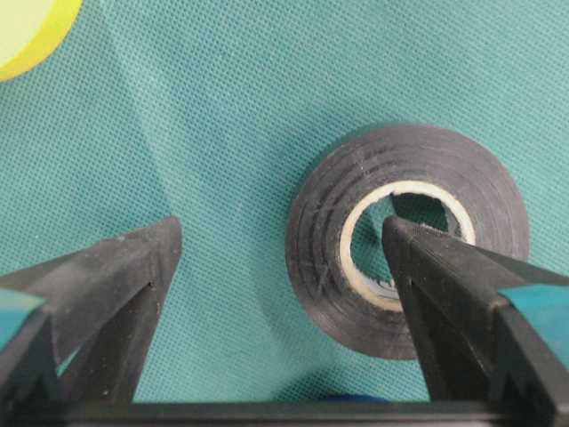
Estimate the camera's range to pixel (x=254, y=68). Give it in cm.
16.3 cm
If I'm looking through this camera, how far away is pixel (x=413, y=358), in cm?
15.6 cm
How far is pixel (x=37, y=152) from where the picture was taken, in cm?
16.9 cm
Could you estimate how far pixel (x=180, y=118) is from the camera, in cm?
16.6 cm
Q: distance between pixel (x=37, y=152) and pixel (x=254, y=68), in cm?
6.9 cm
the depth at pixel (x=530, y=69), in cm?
16.1 cm
